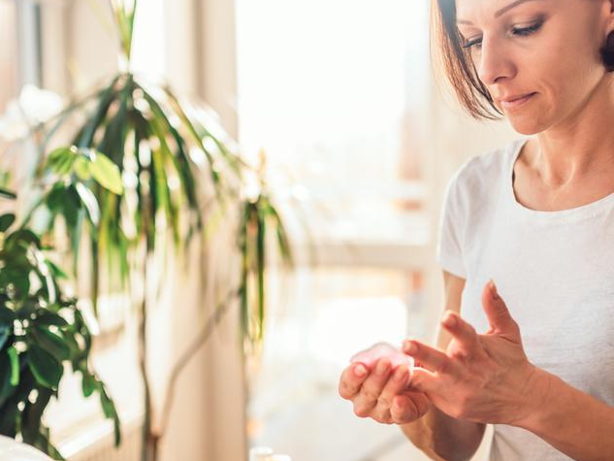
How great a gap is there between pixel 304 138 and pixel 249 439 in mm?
1008

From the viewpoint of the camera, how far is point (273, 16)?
318 centimetres

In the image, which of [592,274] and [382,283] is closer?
[592,274]

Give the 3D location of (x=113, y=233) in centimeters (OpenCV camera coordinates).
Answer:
(-42, 1, 217)

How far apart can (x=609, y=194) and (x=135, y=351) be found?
6.15ft

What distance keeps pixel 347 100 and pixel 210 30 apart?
495mm

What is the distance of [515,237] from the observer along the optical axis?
1343 mm

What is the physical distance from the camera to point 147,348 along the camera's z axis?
9.46ft

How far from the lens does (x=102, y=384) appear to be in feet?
5.85

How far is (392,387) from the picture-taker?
0.96 metres

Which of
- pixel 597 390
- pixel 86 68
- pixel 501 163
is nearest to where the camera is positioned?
pixel 597 390

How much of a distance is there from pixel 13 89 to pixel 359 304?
1.25 metres

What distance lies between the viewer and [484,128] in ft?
9.55

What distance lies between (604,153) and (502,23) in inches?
9.3

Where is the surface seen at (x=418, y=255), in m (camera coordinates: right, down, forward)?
(0.35, 0.08, 3.08)

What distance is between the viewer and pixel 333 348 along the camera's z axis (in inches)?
128

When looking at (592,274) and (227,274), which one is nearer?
(592,274)

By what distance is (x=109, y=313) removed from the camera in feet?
8.73

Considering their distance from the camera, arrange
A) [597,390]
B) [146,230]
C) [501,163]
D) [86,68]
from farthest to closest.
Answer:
[86,68], [146,230], [501,163], [597,390]

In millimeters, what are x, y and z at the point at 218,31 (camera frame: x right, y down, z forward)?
(-282, -637, 3184)

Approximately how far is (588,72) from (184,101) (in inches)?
54.4

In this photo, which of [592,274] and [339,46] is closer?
[592,274]

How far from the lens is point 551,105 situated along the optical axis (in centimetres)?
122
